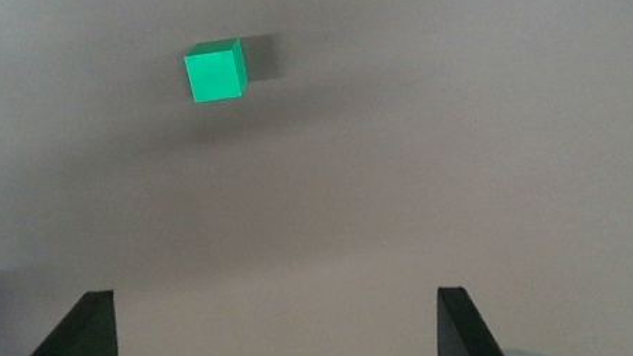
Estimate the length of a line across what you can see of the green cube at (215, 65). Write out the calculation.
Physical size ≈ 4.3 cm
Edges: (212, 41), (221, 100)
Size in the image = √((221 - 212)² + (100 - 41)²) = 60 px
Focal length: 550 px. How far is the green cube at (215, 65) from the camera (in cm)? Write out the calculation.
Depth = focal length × physical size / size in the image = 550 × 4.3 / 60 = 39.4 cm
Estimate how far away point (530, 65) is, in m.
0.416
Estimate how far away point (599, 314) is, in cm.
49.8
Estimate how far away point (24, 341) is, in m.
0.529
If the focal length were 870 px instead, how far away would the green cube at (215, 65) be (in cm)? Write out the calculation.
Depth = focal length × physical size / size in the image = 870 × 4.3 / 60 = 62.4 cm
